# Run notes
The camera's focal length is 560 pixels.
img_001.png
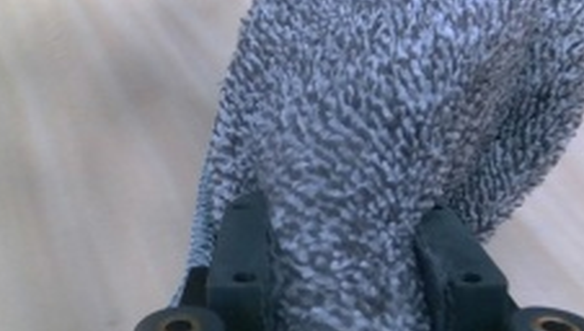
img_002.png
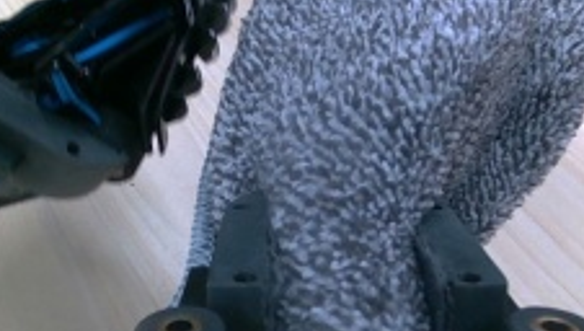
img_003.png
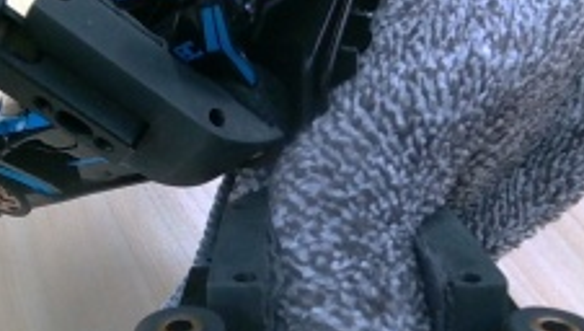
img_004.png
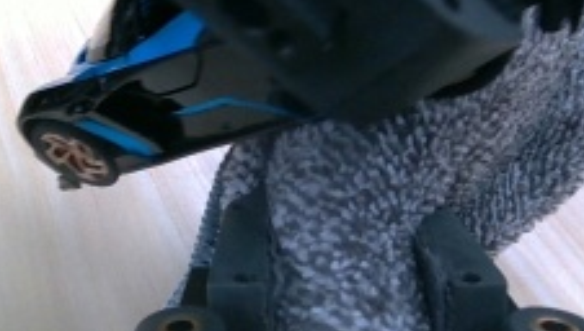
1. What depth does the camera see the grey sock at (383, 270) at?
Around 83mm.
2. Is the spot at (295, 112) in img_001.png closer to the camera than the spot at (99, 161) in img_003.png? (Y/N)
Y.
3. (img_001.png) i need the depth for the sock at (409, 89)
Around 94mm.
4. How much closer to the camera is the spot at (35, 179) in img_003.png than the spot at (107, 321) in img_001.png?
44mm.
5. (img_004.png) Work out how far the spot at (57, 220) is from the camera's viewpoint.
Around 230mm.
